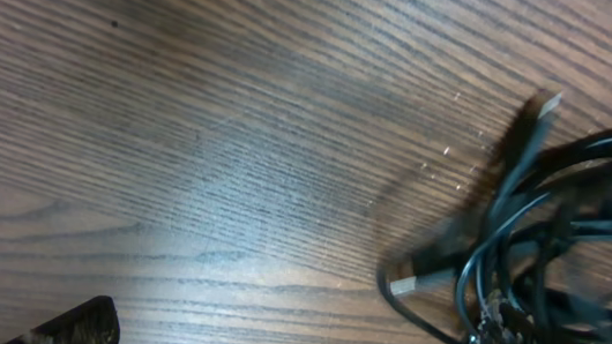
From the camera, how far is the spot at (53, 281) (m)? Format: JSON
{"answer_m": 0.174}
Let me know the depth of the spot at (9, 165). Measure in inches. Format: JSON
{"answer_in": 5.7}
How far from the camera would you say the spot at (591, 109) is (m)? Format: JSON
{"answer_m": 0.150}
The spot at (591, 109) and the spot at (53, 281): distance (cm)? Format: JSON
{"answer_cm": 24.7}
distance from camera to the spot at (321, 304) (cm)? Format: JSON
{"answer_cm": 19.2}
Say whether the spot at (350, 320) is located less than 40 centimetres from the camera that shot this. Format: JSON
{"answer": true}
